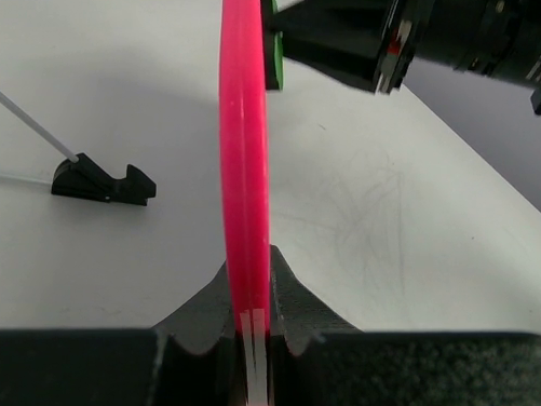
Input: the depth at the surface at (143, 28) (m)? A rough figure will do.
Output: 0.49 m.
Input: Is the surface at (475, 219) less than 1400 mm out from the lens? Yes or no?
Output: Yes.
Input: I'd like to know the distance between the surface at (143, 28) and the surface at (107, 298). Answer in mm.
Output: 339 mm.
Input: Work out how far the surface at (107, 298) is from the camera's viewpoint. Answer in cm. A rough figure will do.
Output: 28 cm.
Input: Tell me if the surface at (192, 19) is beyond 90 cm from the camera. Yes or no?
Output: No.
